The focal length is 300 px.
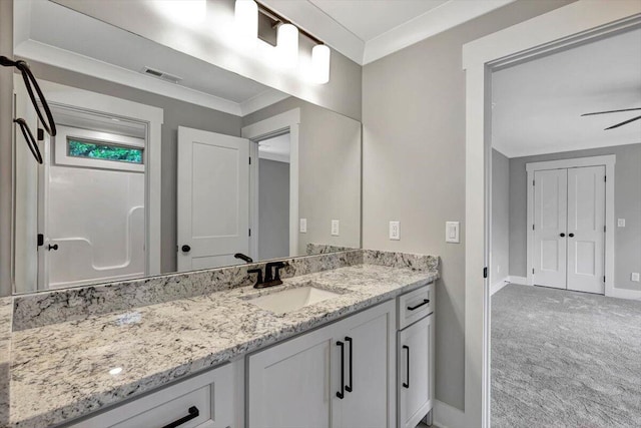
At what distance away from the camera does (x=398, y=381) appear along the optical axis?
146 cm

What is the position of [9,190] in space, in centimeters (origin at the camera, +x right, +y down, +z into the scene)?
(-95, -7, 91)

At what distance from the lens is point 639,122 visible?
3.72 meters

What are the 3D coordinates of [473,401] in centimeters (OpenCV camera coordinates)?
(82, 101, 160)

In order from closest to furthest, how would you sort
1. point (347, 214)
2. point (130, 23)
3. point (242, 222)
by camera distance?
point (130, 23) < point (242, 222) < point (347, 214)

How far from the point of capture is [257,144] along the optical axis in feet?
5.44

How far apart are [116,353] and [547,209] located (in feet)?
21.1

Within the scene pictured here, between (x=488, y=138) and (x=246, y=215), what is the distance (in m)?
1.39

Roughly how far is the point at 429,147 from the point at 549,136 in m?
3.89

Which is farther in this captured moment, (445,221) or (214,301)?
(445,221)

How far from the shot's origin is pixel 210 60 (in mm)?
1379

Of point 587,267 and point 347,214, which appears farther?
point 587,267

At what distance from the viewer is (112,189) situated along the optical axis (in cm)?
112

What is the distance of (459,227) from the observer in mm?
1688

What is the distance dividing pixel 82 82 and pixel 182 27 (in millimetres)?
470

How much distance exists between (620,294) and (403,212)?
5.02 m

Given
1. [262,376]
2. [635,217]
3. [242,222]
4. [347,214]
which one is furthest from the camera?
[635,217]

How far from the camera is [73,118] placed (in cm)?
104

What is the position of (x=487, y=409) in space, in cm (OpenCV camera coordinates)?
(90, 106, 161)

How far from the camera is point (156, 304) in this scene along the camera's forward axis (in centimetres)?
117

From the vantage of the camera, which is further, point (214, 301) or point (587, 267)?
point (587, 267)

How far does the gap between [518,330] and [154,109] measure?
12.7 feet

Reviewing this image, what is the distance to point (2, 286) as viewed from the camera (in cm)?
88
